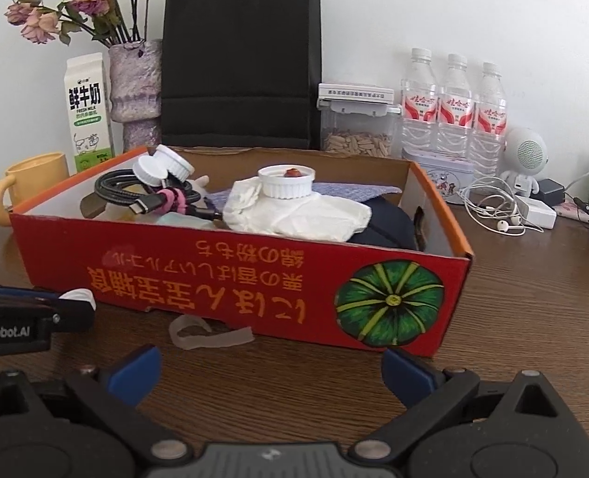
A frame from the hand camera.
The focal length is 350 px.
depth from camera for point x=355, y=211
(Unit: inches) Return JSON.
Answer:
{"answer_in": 9.1}
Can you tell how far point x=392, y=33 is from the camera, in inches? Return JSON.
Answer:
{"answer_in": 19.4}
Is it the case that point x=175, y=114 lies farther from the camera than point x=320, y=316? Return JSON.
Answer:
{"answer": true}
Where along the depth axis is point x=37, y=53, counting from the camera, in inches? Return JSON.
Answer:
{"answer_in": 24.9}
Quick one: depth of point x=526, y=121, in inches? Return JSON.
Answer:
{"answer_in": 19.3}
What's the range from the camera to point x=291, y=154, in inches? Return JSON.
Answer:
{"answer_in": 14.9}
